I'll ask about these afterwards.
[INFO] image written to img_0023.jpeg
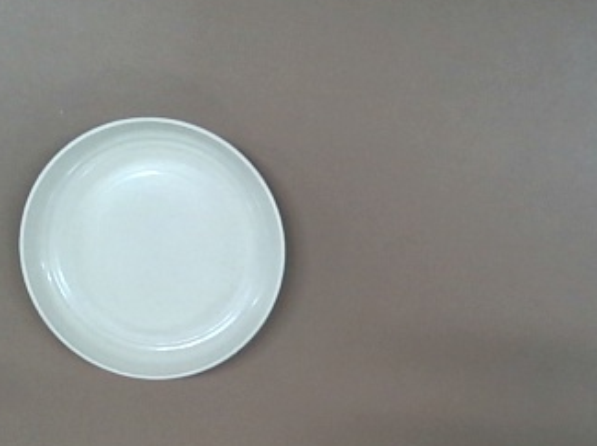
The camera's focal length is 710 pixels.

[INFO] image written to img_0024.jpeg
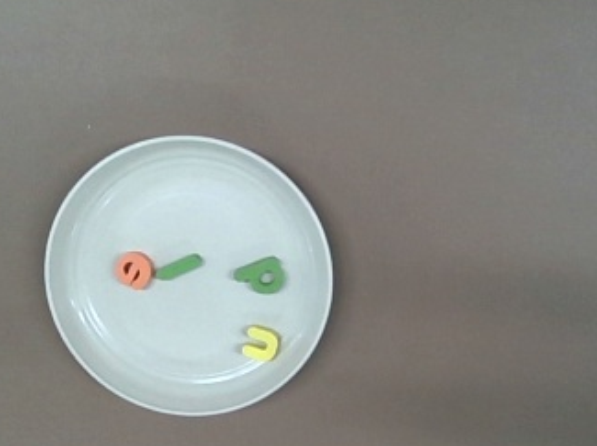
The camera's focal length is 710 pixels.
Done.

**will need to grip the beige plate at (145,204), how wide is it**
20.0 cm

